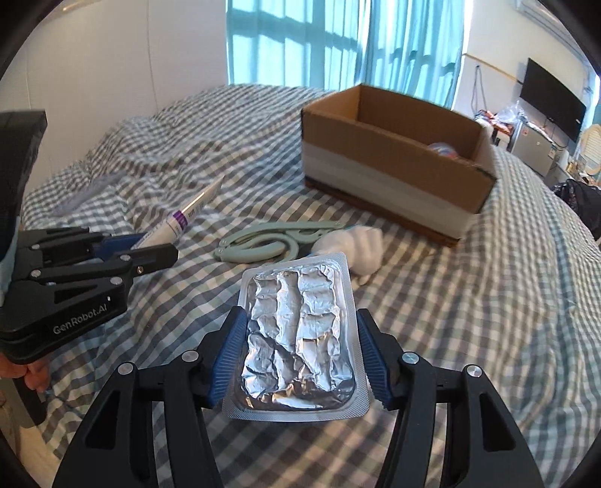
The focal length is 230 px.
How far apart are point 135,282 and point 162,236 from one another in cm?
9.7

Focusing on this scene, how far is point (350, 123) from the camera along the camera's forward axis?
0.195m

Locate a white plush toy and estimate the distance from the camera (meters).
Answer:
(353,248), 0.192 meters

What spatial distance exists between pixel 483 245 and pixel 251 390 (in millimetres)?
265

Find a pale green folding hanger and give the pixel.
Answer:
[271,244]

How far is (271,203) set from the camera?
26.8cm

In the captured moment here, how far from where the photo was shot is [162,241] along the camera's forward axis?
0.478 ft

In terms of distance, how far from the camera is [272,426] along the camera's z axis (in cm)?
11.0

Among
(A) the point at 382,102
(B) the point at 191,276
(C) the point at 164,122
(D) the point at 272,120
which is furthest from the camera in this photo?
(C) the point at 164,122

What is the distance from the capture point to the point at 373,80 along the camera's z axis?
166.3cm

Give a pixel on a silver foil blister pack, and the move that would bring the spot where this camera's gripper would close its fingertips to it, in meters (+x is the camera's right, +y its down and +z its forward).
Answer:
(301, 330), offset (-0.001, 0.001, -0.024)

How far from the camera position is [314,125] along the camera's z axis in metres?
0.219

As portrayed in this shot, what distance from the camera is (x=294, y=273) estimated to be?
13.2cm

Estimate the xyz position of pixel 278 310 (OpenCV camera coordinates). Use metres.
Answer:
(-0.011, 0.029, 0.115)

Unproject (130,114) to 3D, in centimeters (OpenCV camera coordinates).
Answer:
(-50.8, -41.3, 45.9)

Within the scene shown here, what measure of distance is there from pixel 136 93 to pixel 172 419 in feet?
2.608

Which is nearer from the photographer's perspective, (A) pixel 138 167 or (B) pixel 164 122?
(A) pixel 138 167

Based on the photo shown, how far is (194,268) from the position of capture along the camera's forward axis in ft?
0.641

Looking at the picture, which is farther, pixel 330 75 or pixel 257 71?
pixel 330 75

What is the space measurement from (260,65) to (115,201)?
41.20 inches

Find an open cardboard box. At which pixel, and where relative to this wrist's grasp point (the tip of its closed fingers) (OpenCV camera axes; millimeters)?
(391, 176), offset (90, -112, 82)
